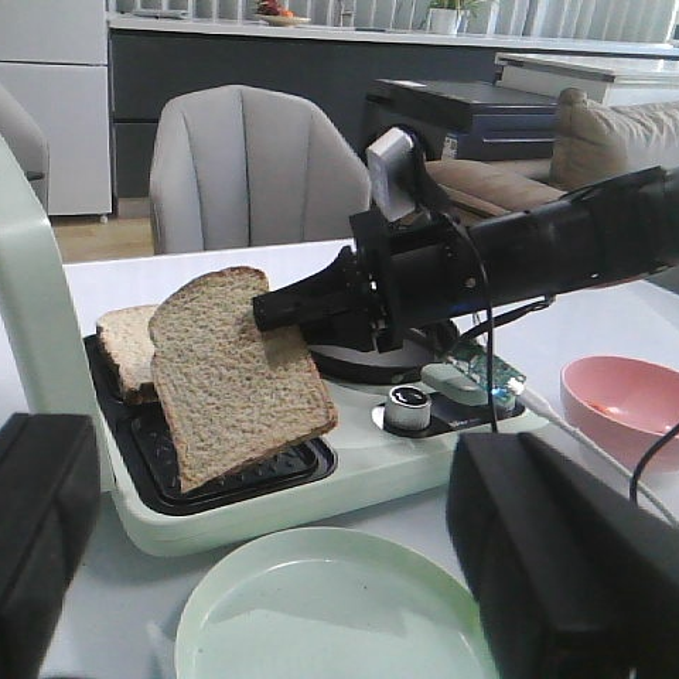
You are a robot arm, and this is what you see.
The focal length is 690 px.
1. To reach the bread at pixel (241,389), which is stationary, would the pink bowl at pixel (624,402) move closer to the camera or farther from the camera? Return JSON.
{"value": "closer"}
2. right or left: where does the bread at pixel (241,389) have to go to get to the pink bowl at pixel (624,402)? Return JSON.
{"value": "right"}
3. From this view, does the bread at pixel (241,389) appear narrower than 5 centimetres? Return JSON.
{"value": false}
